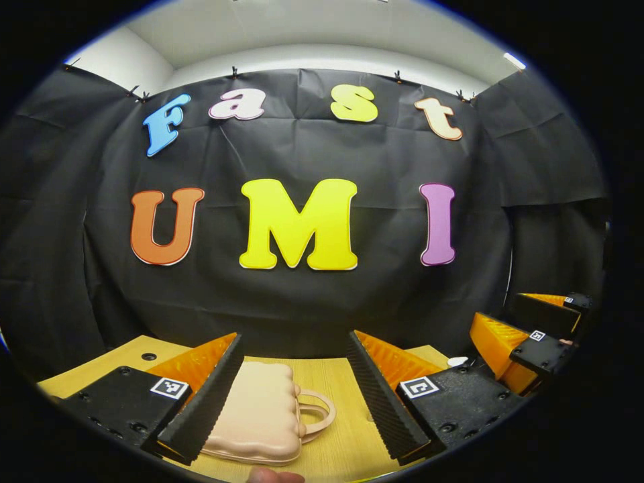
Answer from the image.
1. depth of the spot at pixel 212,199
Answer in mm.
562mm
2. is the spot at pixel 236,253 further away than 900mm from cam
no
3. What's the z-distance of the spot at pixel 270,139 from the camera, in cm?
59.7cm
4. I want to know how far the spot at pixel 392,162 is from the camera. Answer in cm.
64.8cm
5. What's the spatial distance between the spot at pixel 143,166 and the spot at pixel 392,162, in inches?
35.1in
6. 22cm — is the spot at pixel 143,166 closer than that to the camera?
no
